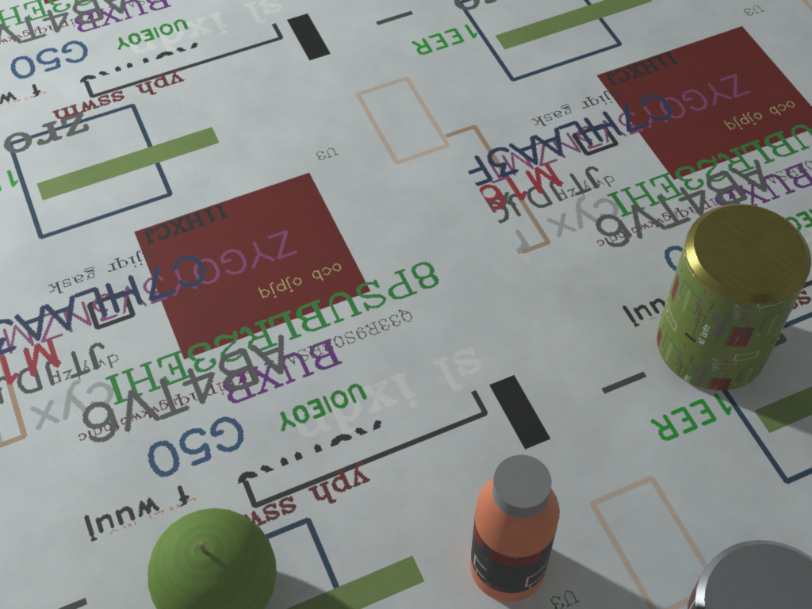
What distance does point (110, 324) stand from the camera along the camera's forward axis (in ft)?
2.62

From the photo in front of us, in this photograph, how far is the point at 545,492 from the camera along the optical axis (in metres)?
0.60

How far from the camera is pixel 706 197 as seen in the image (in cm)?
85.4

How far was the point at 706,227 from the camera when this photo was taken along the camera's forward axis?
2.299 ft

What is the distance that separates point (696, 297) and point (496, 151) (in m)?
0.24

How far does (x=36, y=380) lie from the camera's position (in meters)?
0.77

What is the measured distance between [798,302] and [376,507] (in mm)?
326

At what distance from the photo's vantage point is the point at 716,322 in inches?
27.56

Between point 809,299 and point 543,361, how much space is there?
19.3cm

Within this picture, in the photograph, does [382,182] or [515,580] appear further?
[382,182]

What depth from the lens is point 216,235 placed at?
83.9cm

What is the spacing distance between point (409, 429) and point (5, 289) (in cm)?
30.4

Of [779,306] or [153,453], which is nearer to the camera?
[779,306]

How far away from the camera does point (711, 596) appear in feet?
2.14

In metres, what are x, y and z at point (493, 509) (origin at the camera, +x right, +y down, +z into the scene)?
(0.046, 0.108, 0.613)

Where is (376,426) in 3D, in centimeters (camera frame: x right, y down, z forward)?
(-1.9, 7.9, 75.2)

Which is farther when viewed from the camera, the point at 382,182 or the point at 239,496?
the point at 382,182

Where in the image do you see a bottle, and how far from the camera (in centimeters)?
(514, 530), 61.1 centimeters
